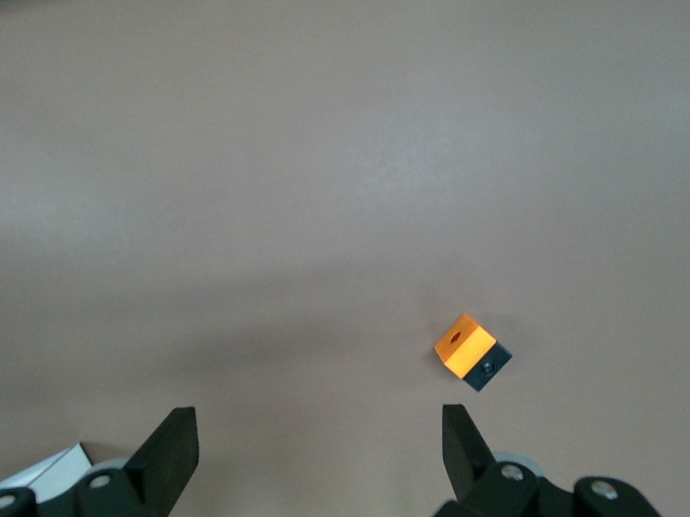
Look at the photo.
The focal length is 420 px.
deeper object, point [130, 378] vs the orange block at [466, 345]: point [130, 378]
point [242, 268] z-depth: 63.2 cm
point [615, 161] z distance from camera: 60.4 cm
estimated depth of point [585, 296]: 63.0 cm
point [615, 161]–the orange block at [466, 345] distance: 34.9 cm
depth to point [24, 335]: 64.8 cm
